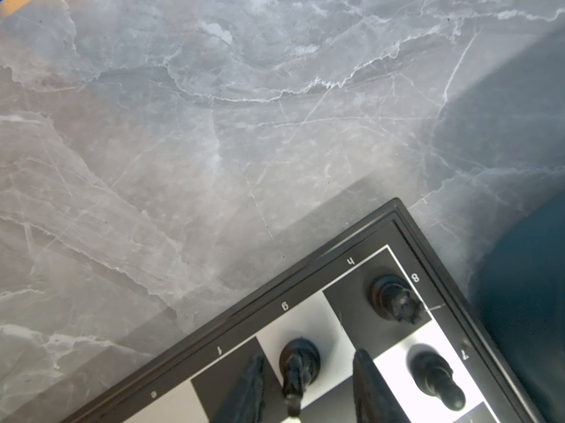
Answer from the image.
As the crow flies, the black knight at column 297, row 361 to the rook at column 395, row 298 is two inches.
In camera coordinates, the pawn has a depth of four inches.
